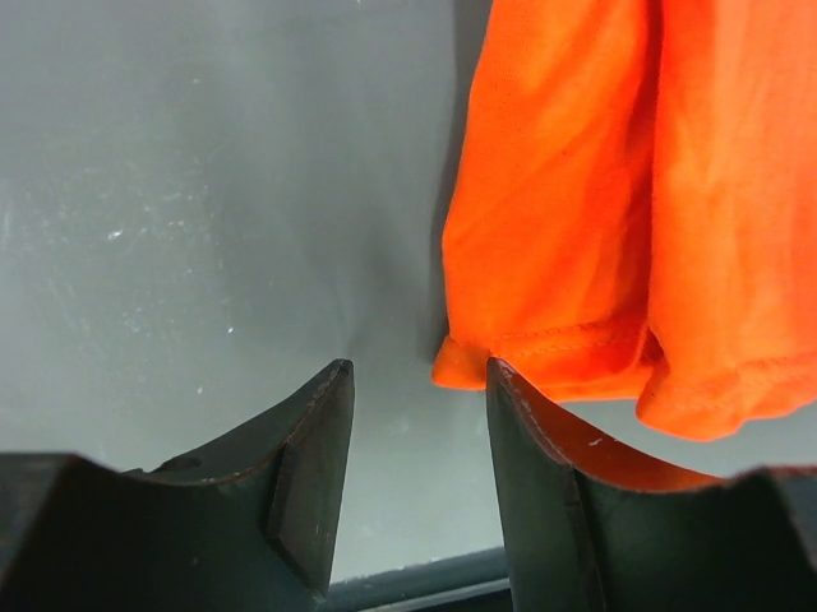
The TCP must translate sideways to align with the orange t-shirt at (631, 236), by 0.058 m right.
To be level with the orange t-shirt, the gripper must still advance 0.022 m.
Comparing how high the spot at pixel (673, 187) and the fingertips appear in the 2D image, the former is higher.
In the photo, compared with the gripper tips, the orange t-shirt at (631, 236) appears higher.
